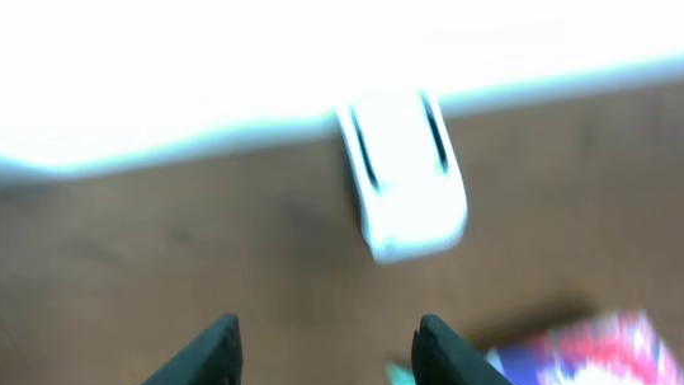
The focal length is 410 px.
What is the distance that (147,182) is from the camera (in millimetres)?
441

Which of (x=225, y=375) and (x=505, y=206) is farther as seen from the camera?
(x=505, y=206)

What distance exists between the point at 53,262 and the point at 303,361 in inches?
10.28

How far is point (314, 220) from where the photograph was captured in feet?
1.387

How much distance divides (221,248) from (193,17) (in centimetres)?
21.0

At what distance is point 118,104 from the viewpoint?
355 mm

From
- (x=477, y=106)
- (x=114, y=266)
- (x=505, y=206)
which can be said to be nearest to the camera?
(x=114, y=266)

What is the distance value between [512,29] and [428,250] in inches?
8.79

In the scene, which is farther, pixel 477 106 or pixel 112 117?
pixel 477 106

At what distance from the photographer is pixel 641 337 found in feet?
1.076

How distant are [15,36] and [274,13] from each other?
19.1 centimetres

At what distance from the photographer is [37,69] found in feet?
1.024

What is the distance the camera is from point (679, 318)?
0.380 metres

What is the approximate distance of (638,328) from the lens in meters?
0.346

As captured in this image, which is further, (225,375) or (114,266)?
(114,266)

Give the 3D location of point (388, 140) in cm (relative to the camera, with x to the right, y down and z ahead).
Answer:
(4.1, -4.6, 37.0)

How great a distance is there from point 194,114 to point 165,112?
26mm

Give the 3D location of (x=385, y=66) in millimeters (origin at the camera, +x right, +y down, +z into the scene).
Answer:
(40, -119, 393)

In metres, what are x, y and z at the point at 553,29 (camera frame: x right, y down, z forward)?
(0.204, -0.157, 0.404)

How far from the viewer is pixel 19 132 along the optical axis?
0.354 meters

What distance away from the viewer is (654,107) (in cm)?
53.5

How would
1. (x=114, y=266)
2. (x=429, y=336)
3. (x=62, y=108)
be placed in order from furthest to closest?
1. (x=114, y=266)
2. (x=62, y=108)
3. (x=429, y=336)

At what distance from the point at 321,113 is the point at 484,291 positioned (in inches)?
9.17
